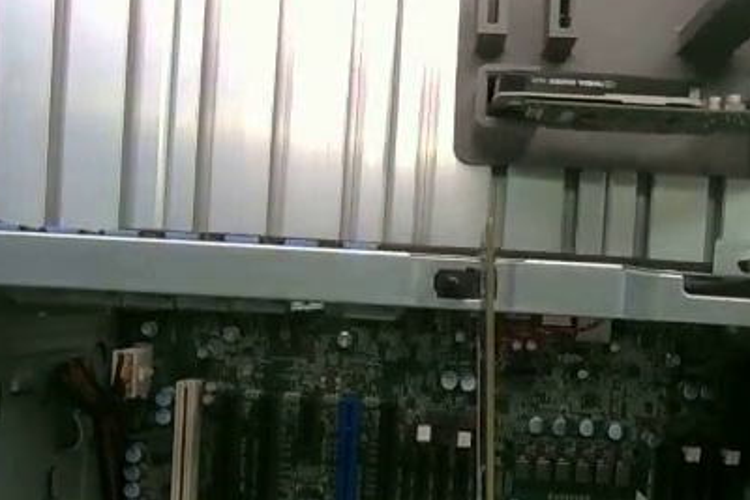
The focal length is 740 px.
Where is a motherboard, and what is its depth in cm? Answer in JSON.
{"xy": [302, 467], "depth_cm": 38.4}
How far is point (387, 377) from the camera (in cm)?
38.3
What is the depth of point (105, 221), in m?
0.386
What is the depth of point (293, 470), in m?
0.384
